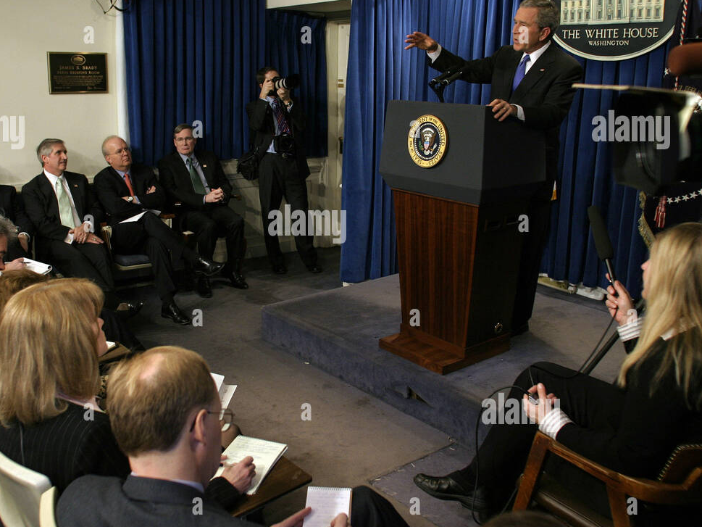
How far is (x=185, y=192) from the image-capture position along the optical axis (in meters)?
5.19

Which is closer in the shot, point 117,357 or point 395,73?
point 117,357

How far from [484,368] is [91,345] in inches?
73.5

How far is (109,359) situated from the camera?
2499 mm

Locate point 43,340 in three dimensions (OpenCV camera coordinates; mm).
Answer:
(-751, 188, 1664)

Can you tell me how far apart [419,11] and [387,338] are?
2547 mm

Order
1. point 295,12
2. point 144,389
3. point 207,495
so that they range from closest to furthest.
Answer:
point 144,389, point 207,495, point 295,12

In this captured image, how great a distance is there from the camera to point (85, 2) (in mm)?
4956

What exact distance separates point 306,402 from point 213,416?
6.37 feet

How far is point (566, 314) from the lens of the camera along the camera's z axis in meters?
3.85

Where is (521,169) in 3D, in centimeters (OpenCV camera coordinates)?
(68, -38, 286)

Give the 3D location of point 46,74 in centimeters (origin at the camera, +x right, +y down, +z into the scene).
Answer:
(-218, -135, 486)

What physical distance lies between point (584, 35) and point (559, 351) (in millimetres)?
1870

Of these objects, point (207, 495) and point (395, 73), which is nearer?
point (207, 495)

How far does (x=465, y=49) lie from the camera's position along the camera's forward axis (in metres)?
4.57

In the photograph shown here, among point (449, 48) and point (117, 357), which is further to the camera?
point (449, 48)

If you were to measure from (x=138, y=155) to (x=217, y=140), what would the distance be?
718mm

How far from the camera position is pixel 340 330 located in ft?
12.0

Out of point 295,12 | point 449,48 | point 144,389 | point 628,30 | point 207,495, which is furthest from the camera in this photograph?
point 295,12

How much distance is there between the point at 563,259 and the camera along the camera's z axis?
4.38 metres

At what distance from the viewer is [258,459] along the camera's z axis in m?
1.87

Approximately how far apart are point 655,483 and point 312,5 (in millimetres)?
4795

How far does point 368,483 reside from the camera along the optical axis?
8.74 ft
